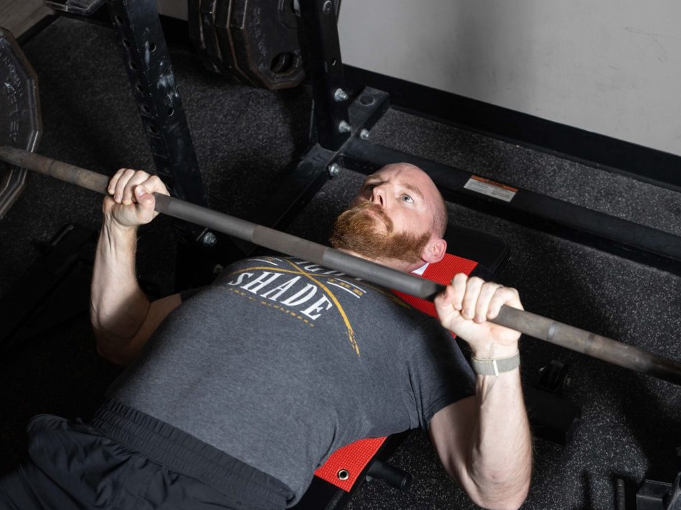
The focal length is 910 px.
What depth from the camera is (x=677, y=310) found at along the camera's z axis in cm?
232

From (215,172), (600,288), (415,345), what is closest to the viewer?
(415,345)

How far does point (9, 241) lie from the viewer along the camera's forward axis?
8.78 ft

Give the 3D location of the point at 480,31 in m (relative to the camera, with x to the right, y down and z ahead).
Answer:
(0.40, -0.65, 2.62)

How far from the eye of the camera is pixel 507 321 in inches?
52.5

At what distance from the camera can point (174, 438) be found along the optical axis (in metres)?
1.53

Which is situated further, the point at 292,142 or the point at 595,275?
the point at 292,142

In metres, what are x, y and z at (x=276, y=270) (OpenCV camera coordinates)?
(-0.12, 0.03, 1.74)

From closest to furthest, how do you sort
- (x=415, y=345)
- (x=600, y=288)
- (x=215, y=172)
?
(x=415, y=345) < (x=600, y=288) < (x=215, y=172)

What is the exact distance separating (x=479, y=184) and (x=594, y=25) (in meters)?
0.53

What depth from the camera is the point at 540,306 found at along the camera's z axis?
7.74ft

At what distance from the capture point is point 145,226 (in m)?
2.67

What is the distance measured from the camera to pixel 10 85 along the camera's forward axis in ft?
6.52

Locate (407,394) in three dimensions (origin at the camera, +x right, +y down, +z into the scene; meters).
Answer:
(0.12, 0.26, 1.67)

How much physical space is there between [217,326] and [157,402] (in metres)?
0.17

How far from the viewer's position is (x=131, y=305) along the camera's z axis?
1.88 m

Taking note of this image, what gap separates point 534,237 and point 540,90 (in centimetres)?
45

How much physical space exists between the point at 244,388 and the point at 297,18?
4.24 ft

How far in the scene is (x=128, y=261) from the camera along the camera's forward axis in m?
1.86

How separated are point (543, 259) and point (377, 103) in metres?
0.79

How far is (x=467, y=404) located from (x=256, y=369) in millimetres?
377

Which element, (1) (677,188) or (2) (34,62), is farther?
(2) (34,62)

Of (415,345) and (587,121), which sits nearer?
(415,345)
